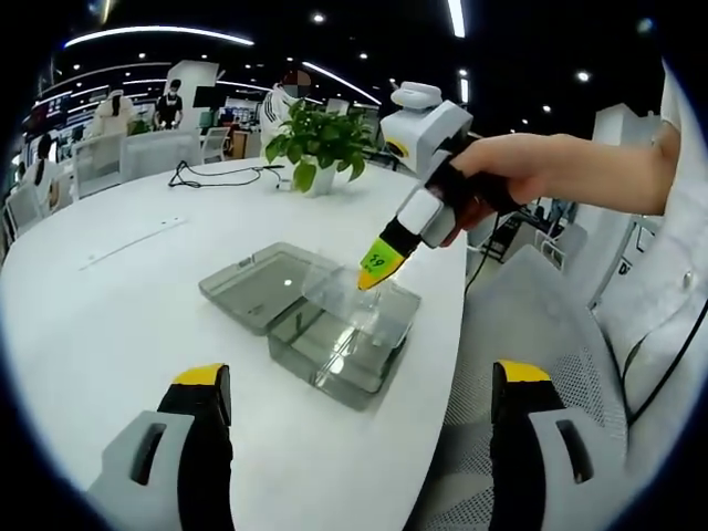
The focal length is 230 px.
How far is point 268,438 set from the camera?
0.142 meters

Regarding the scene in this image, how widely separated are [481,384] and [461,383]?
0.027 metres

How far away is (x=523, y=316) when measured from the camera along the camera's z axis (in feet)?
0.822

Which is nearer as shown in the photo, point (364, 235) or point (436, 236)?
point (436, 236)

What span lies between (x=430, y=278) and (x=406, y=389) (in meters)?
0.255

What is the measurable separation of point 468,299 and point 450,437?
0.268 metres

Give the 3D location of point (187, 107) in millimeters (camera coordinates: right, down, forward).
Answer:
(-2596, -2359, 2178)

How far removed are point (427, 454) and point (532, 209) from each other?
373.2cm

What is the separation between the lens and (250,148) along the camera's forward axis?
3825 mm

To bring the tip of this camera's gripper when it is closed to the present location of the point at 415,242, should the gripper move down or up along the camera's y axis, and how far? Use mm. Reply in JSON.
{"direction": "up", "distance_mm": 74}

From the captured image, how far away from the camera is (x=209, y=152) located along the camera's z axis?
2.104 meters

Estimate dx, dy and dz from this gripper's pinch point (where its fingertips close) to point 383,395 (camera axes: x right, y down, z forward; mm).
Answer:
(20, 73, 91)

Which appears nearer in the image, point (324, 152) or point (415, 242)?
point (415, 242)

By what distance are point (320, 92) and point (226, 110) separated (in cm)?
230.3

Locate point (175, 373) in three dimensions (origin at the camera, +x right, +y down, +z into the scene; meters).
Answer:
(-0.180, 0.107, 0.156)

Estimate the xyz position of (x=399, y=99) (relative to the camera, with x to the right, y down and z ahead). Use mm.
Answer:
(35, -141, 161)

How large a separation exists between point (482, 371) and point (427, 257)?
0.308 metres

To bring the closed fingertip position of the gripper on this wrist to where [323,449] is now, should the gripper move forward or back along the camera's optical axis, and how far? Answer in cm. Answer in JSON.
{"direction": "forward", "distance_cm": 3.1}

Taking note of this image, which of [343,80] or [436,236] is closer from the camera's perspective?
[436,236]

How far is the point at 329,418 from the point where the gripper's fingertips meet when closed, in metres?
0.103

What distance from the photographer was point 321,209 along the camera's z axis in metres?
0.609

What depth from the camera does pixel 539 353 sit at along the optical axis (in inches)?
7.65

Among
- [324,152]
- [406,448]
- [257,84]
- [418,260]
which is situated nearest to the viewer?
[406,448]

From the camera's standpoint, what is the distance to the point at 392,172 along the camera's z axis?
172.2 cm

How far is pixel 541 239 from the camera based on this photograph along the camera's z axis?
2009mm

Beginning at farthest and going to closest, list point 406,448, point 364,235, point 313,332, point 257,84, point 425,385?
1. point 257,84
2. point 364,235
3. point 313,332
4. point 425,385
5. point 406,448

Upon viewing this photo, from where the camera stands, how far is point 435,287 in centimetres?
40.6
